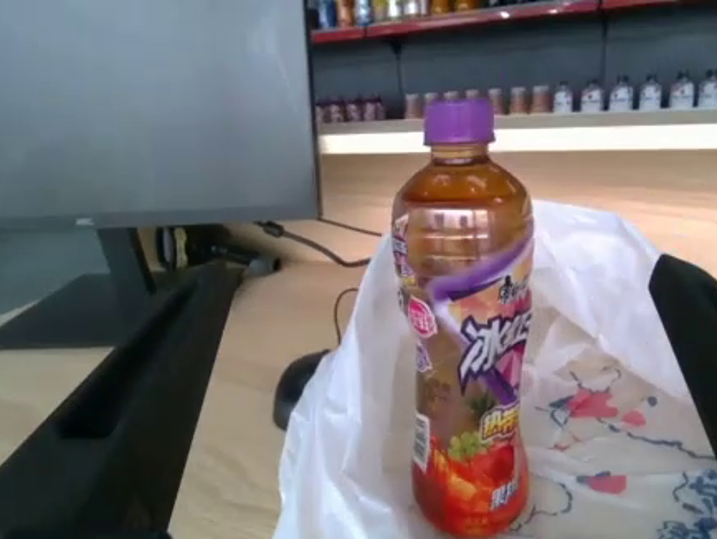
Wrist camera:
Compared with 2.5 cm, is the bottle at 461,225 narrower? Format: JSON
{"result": false}
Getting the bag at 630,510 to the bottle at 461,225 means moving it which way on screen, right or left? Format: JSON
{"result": "left"}
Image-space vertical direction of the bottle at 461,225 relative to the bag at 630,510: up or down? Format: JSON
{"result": "up"}
